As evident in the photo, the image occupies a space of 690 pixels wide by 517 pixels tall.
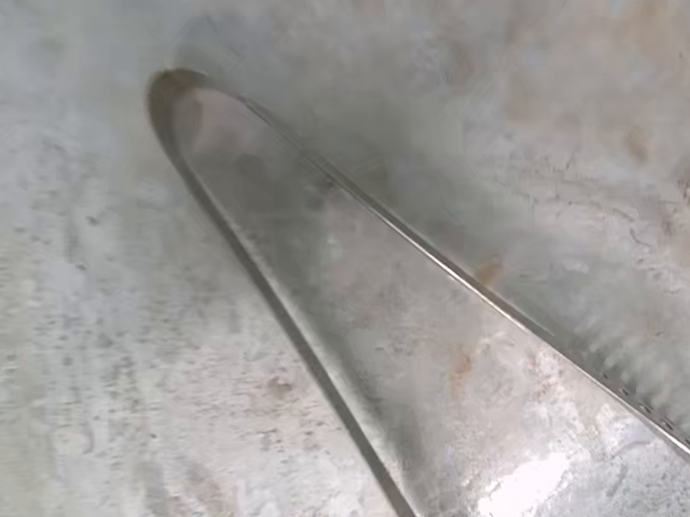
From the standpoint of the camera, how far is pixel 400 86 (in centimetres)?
16.4

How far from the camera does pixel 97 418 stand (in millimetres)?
166

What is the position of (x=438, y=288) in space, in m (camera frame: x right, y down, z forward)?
(0.028, 0.008, 0.164)

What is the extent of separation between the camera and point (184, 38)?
0.164 m

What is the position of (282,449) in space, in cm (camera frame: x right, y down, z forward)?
(-1.6, 5.1, 16.6)

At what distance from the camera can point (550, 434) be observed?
0.541 ft

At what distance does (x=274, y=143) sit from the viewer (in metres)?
0.164

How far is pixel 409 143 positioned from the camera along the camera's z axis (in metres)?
0.164

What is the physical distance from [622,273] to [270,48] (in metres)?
0.119

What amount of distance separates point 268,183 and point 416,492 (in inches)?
3.66

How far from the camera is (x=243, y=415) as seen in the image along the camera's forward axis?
0.543 ft

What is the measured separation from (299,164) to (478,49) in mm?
60

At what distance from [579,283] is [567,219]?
0.018 meters

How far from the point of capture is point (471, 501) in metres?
0.166

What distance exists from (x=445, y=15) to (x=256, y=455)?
0.420 feet

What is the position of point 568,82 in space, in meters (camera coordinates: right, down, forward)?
(0.067, -0.048, 0.164)

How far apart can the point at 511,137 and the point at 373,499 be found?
106 mm

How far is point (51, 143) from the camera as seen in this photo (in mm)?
165
